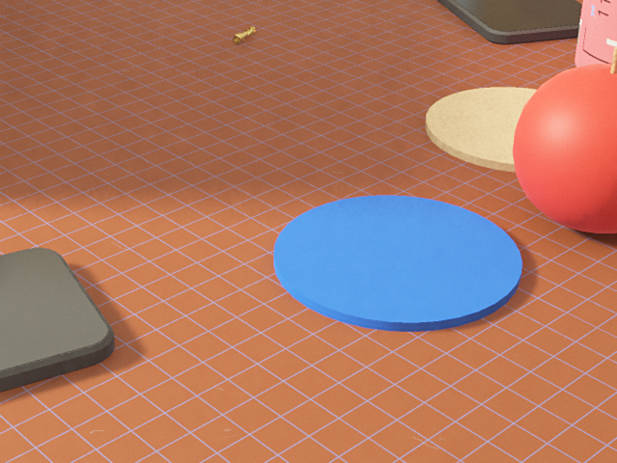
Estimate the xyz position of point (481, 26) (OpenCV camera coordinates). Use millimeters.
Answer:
(102, -121, 676)

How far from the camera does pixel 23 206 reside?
48.8 centimetres

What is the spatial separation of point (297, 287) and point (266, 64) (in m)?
0.24

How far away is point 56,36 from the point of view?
0.67 metres

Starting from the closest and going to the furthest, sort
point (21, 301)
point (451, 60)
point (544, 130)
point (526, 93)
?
point (21, 301) → point (544, 130) → point (526, 93) → point (451, 60)

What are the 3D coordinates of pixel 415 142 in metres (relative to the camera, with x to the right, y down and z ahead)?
(0.052, -0.043, 0.551)

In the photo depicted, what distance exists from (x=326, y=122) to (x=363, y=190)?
0.07 meters

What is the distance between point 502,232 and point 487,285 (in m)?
0.04

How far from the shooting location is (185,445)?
35.6 centimetres

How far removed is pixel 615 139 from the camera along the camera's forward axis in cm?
43.5

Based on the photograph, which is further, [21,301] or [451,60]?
[451,60]

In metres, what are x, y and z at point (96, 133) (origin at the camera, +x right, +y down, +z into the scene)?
(-0.102, -0.047, 0.553)

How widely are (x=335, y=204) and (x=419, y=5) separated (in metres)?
0.28

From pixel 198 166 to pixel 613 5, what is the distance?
0.752ft

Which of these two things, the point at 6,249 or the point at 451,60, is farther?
the point at 451,60

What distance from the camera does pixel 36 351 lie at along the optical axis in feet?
1.26

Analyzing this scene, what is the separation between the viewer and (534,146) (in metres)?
0.45

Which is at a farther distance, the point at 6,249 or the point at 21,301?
the point at 6,249

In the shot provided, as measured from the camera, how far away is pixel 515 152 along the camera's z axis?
46.9 cm

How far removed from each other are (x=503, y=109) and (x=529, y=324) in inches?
7.34

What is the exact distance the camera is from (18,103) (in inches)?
22.94

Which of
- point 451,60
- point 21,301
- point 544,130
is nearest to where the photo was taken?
point 21,301

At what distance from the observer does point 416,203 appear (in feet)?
1.60
